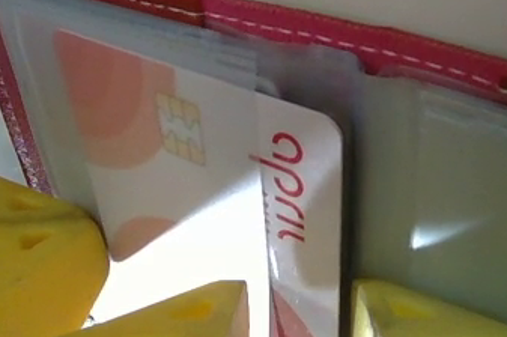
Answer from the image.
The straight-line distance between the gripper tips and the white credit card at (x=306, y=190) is 2 centimeters.
